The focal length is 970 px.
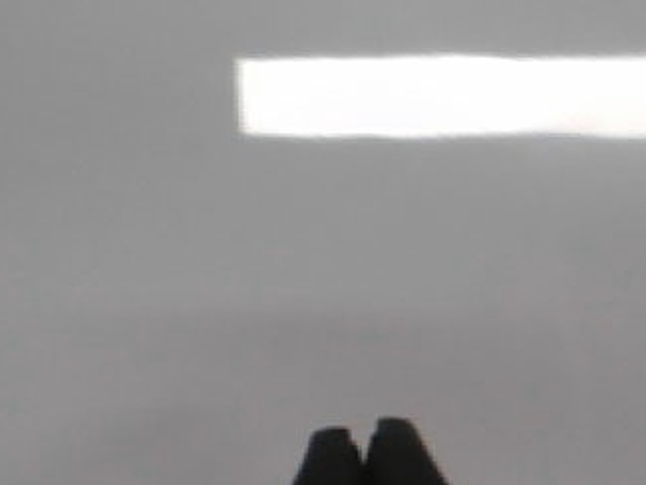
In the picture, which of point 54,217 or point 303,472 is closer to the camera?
point 303,472

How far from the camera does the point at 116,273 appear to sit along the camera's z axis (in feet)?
0.638

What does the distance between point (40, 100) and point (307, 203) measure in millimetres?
61

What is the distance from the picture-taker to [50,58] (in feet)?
0.694

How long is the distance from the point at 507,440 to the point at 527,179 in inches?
2.06

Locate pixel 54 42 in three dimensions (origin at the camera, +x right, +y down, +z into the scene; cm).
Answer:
(-5.8, -4.3, 21.3)

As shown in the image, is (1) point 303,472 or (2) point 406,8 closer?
(1) point 303,472

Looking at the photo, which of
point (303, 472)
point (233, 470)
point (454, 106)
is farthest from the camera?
point (454, 106)

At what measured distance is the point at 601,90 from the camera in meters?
0.202

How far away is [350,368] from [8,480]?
0.066 m

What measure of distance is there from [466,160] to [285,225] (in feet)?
0.129

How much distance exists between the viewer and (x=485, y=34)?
20.7cm

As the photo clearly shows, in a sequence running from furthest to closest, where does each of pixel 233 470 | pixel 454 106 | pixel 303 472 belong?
pixel 454 106
pixel 233 470
pixel 303 472

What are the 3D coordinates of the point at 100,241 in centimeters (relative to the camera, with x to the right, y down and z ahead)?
(-4.4, 0.0, 19.7)

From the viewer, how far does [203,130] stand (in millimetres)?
203

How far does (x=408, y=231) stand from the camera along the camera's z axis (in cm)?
19.3

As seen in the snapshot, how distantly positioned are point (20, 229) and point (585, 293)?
0.113 metres

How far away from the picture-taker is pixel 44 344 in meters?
0.191

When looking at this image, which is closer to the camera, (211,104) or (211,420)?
(211,420)

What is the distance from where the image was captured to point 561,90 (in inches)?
7.98

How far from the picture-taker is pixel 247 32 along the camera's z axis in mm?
211

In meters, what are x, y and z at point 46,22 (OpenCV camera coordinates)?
(-0.060, -0.048, 0.215)

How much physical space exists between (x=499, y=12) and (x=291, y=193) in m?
0.061
